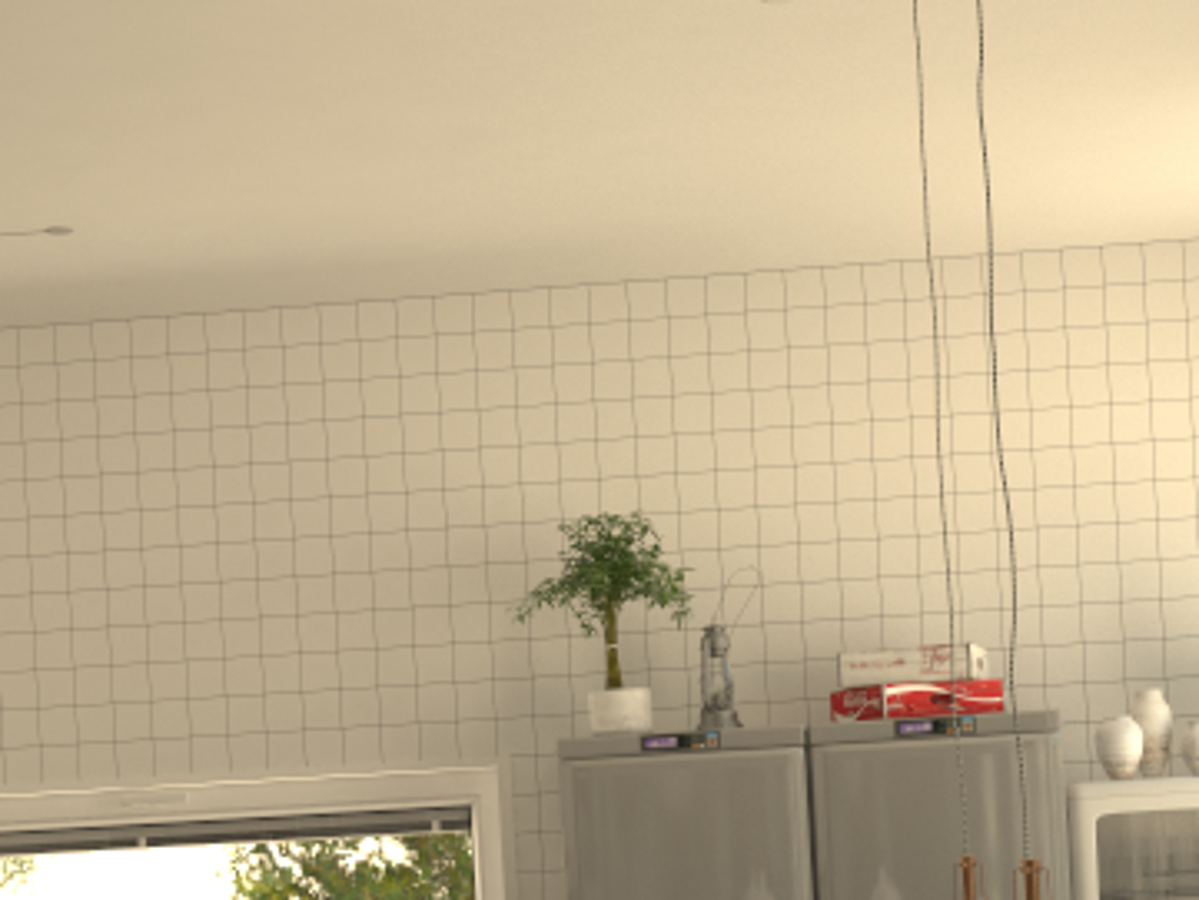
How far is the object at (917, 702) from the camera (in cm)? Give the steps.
Edge pixels: (830, 704), (1004, 696)
Actual size: about 41.1 cm
Size in pixels = sqrt((1004 - 830)^2 + (704 - 696)^2) = 174 px
Focal length: about 2950 px
Depth = focal length * actual size / size in pixels = 2950 * 41.1 / 174 = 696.8 cm
